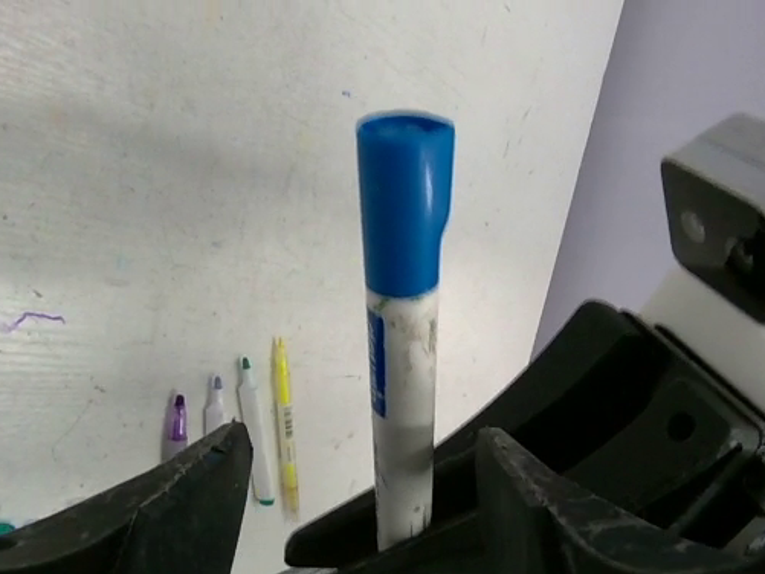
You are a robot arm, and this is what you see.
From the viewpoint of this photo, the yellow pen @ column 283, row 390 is 392 mm away.
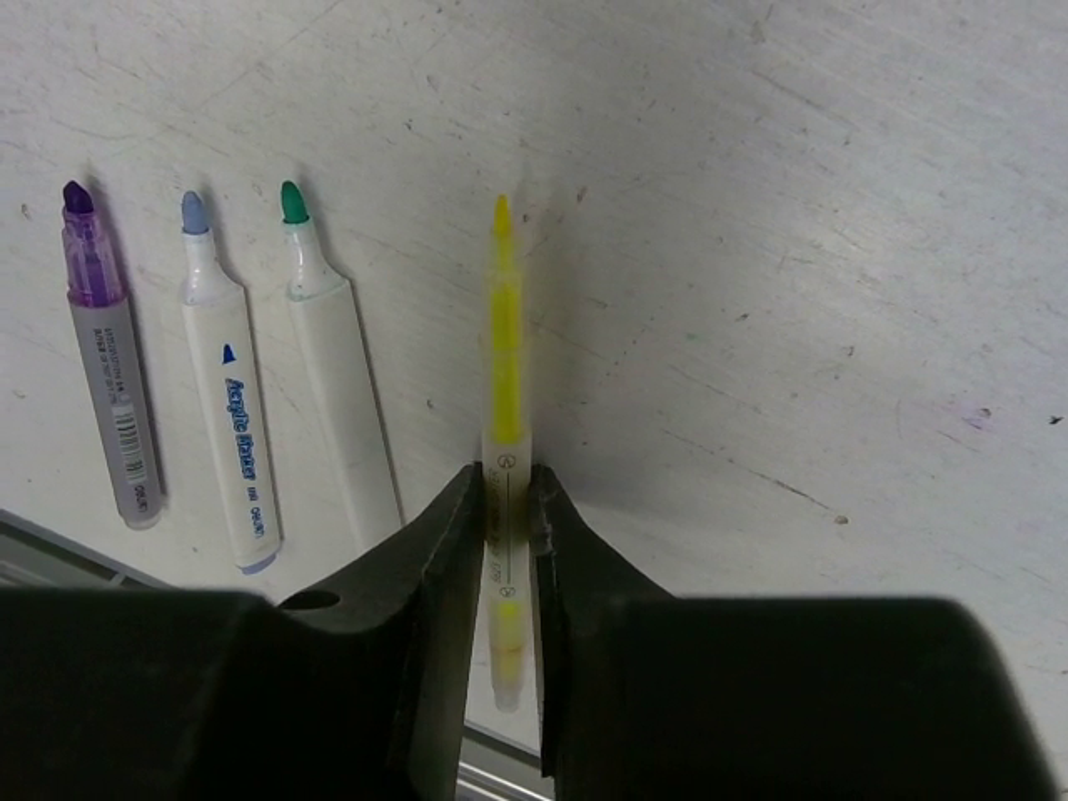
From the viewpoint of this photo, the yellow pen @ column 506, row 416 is 133 mm away.
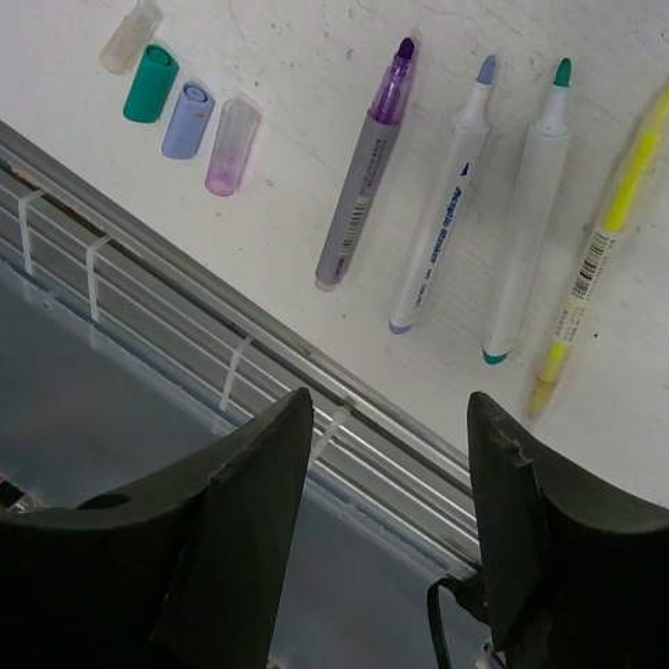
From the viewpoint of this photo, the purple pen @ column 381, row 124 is 177 mm away.
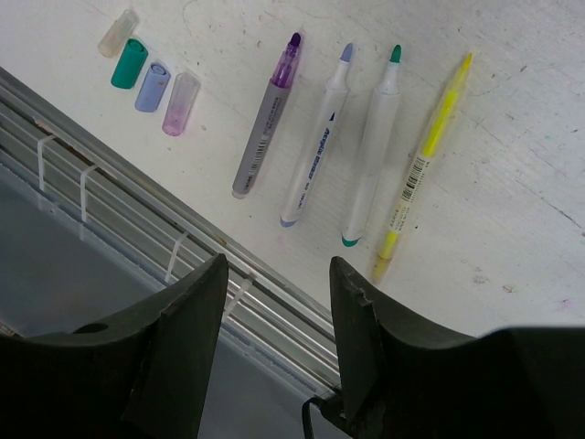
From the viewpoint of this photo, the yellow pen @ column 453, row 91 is 155 mm away.
